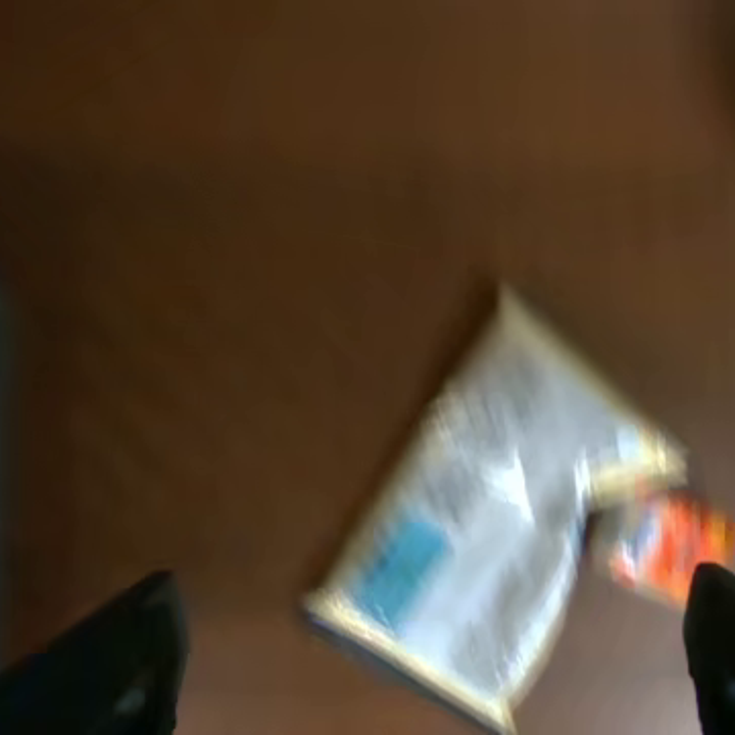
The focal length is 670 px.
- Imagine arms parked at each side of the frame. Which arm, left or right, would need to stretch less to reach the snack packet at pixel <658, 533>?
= right
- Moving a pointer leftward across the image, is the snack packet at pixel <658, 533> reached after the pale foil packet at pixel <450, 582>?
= no
